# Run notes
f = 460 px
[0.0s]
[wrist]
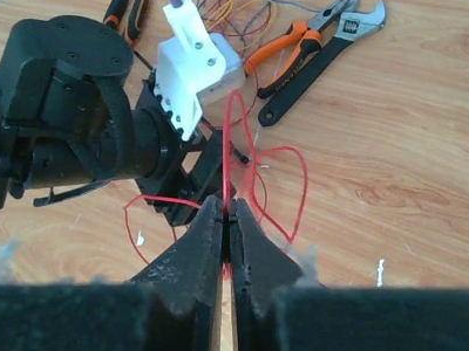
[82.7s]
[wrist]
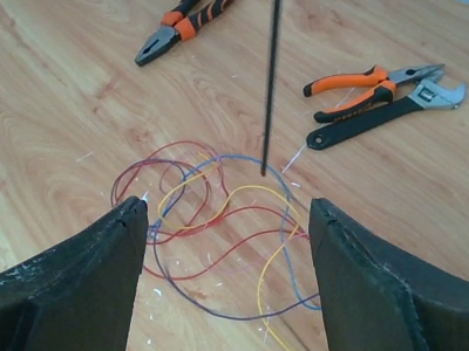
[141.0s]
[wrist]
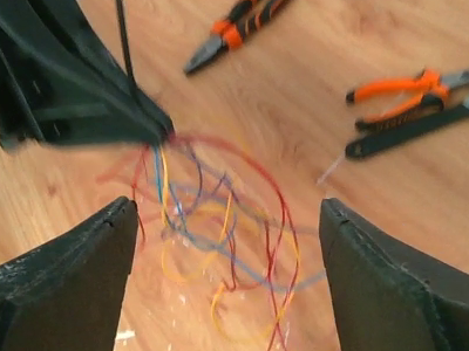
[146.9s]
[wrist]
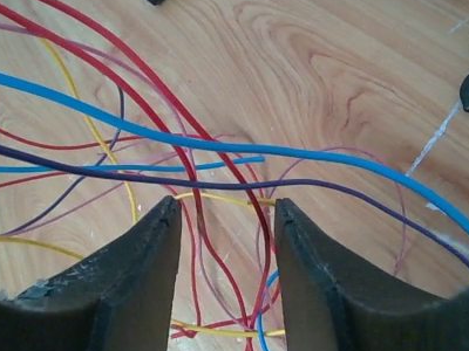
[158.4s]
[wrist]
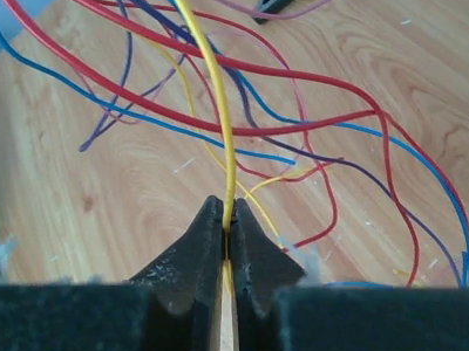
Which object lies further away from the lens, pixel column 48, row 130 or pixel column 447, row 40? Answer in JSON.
{"estimate": "pixel column 48, row 130"}
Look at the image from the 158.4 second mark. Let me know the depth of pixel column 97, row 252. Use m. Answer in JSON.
{"estimate_m": 0.386}
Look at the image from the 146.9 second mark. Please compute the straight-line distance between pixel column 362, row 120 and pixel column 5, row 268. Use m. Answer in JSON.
{"estimate_m": 0.268}
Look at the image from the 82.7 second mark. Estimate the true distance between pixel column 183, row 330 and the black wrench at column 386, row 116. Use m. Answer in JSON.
{"estimate_m": 0.305}
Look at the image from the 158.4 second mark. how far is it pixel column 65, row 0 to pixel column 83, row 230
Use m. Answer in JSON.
{"estimate_m": 0.351}
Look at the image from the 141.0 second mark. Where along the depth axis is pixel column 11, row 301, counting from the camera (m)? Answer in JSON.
{"estimate_m": 0.068}
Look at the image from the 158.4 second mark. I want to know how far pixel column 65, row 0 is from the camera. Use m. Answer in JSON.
{"estimate_m": 0.590}
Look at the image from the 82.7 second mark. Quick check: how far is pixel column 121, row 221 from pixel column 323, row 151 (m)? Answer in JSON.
{"estimate_m": 0.396}
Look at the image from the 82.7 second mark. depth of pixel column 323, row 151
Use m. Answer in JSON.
{"estimate_m": 0.493}
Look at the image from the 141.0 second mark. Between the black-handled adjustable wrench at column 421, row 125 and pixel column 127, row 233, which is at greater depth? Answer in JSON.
{"estimate": "black-handled adjustable wrench at column 421, row 125"}
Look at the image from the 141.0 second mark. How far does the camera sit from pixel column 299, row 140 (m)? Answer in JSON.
{"estimate_m": 0.498}
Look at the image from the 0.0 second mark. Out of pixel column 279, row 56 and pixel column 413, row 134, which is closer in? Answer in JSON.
{"estimate": "pixel column 413, row 134"}
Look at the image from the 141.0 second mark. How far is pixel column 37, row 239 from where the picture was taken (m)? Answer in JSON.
{"estimate_m": 0.526}
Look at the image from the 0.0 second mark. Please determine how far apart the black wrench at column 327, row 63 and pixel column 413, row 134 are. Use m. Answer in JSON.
{"estimate_m": 0.121}
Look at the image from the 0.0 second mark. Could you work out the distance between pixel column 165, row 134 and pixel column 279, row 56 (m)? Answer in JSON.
{"estimate_m": 0.225}
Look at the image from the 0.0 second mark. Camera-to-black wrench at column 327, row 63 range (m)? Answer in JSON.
{"estimate_m": 0.496}
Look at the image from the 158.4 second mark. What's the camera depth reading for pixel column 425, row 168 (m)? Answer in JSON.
{"estimate_m": 0.277}
